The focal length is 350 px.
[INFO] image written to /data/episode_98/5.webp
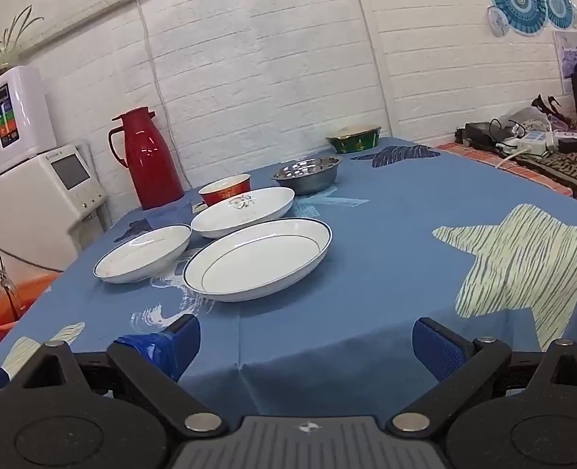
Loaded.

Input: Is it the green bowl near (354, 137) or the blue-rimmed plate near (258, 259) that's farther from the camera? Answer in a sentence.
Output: That would be the green bowl.
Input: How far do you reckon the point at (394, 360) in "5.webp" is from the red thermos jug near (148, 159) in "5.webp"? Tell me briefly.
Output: approx 89.4 centimetres
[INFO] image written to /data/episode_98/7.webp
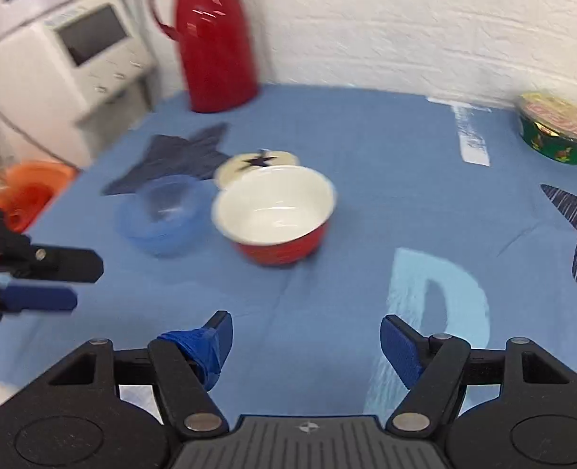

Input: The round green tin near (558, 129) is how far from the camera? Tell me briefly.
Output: Roughly 37.8 centimetres from the viewpoint.
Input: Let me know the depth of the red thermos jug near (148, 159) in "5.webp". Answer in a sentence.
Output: It's roughly 94.6 centimetres from the lens.
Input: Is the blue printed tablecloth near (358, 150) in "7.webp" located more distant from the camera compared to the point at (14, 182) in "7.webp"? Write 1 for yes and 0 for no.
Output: 0
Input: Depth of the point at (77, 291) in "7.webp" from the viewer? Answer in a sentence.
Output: It's about 34.5 centimetres away.
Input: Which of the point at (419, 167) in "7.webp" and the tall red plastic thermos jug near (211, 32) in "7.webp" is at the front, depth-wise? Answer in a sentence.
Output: The point at (419, 167) in "7.webp" is nearer the lens.
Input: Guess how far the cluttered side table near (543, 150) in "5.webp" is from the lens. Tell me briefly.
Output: 79.2 centimetres or so.
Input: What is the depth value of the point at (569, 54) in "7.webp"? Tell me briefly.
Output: About 39.6 centimetres from the camera.
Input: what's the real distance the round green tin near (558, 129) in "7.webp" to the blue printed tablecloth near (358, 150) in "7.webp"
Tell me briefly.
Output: 29.9 centimetres or so.
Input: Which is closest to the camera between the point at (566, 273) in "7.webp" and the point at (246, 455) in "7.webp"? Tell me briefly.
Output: The point at (246, 455) in "7.webp", I think.
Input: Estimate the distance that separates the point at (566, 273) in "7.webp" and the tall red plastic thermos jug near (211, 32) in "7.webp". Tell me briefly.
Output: 60.7 centimetres
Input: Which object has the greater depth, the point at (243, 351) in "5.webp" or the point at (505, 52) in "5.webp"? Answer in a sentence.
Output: The more distant is the point at (505, 52) in "5.webp".
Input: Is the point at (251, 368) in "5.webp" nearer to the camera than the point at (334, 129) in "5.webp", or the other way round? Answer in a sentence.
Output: The closer one is the point at (251, 368) in "5.webp".
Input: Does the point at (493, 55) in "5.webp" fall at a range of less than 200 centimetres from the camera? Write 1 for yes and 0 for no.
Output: 1
